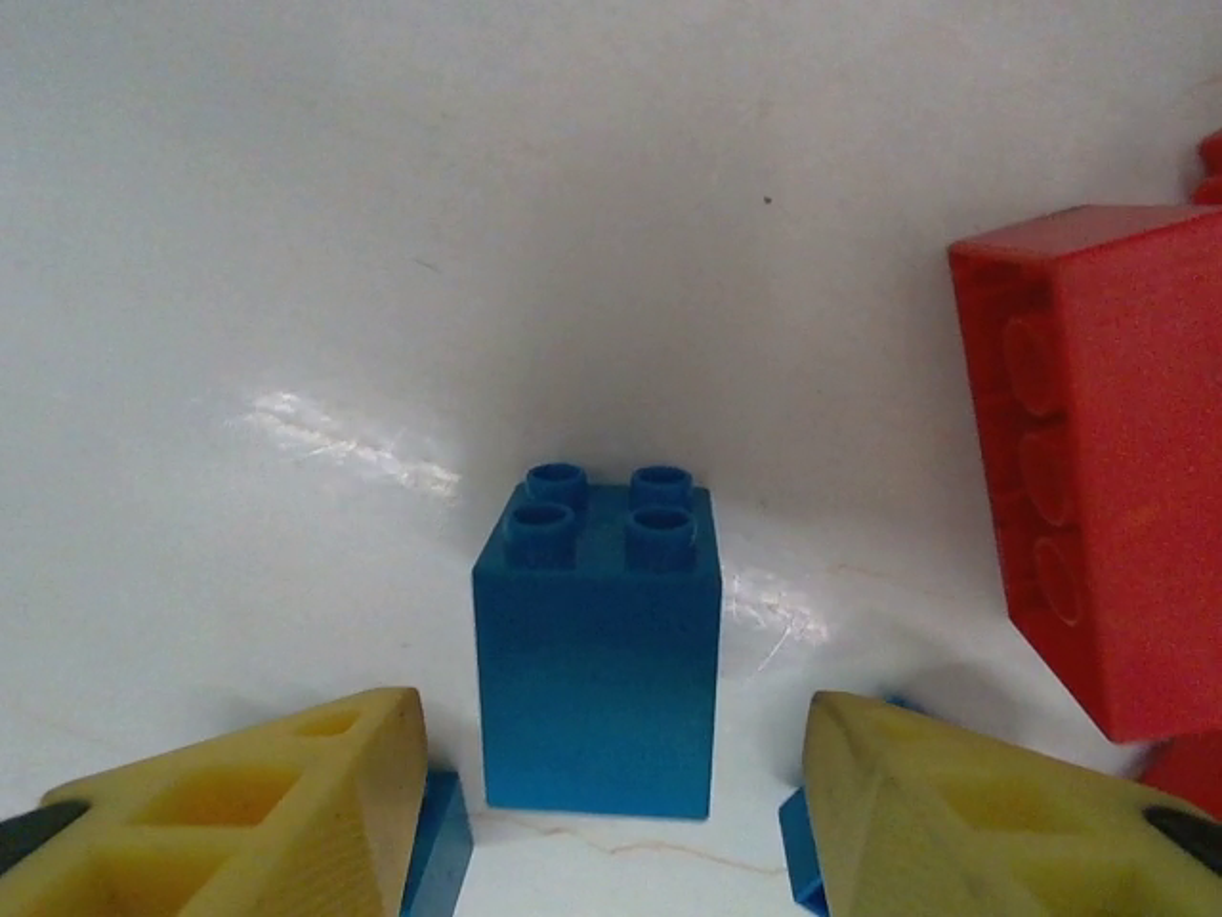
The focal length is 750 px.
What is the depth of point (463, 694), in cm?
13.8
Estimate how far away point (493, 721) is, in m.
0.10
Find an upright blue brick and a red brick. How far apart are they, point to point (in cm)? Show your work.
Upright blue brick: at (600, 650), depth ≈ 9.6 cm
Red brick: at (1108, 478), depth ≈ 8.4 cm
Offset across the image ≈ 6.2 cm
Depth offset = 9.6 − 8.4 = 1.2 cm
Distance = √(offset across the image² + depth offset²) = √(6.2² + 1.2²) = 6.3 cm
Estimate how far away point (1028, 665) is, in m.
0.13
